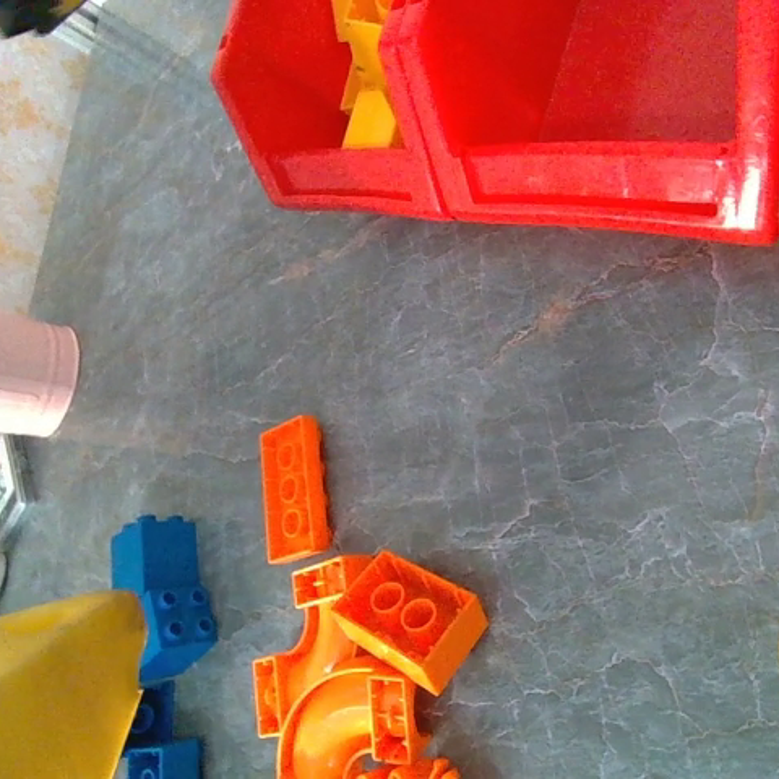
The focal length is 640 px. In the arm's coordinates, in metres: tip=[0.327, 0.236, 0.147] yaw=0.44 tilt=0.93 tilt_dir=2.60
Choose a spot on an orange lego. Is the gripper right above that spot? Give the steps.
Orange lego: at (411, 617)
Spot straight below the gripper: (720, 591)
Offset right in the image: about -0.103 m
Offset up in the image: about -0.010 m
Image right, in the arm's axes = (cos(yaw), sin(yaw)) = (cos(0.44), sin(0.44)) = (0.905, 0.426)
Image up, in the arm's axes = (-sin(yaw), cos(yaw)) = (-0.426, 0.905)
Move = offset right * image right + offset up * image up = -0.103 * (0.905, 0.426) + (-0.010) * (-0.426, 0.905) = (-0.089, -0.053) m
Goal = tip + move = (0.327, 0.236) + (-0.089, -0.053) = (0.238, 0.183) m
Length of the move = sqrt((-0.089)^2 + (-0.053)^2) = 0.104 m
Lined up (within 0.02 m)? 0.104 >= 0.02, so no
